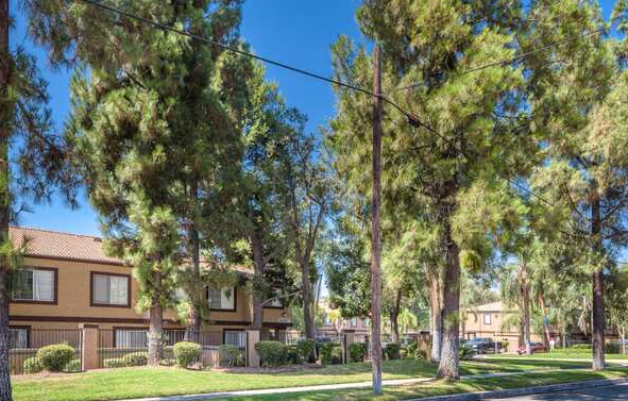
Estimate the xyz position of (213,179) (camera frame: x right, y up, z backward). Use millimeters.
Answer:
(-4282, 901, -27766)

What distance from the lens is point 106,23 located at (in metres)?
12.3

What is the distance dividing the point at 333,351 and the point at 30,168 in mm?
20266

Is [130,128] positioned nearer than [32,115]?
No

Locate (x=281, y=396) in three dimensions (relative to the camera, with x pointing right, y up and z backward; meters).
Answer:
(-0.82, -4.84, -16.20)

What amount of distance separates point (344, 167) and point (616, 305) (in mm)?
25027

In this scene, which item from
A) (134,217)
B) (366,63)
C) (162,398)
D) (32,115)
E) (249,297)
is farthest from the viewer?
(249,297)

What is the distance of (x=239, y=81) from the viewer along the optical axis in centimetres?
2989

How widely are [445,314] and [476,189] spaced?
398 cm

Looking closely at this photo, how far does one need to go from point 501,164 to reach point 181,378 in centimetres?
1152

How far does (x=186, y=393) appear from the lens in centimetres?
1724

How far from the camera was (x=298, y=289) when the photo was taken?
134 ft

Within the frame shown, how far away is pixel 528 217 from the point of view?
19.4 meters

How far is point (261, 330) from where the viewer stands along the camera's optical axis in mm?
34441

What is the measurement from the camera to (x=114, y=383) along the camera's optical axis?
18168 mm

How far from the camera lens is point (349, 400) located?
15342 mm

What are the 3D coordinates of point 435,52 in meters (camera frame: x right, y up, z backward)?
(3.47, 4.23, -18.91)

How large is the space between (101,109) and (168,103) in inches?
97.1

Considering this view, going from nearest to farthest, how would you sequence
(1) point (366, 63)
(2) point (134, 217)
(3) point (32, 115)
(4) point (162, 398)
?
(3) point (32, 115)
(4) point (162, 398)
(1) point (366, 63)
(2) point (134, 217)

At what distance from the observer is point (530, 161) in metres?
20.2

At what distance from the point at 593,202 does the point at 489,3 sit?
11.1 metres

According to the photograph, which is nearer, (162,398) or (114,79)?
(162,398)

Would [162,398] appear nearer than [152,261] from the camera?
Yes
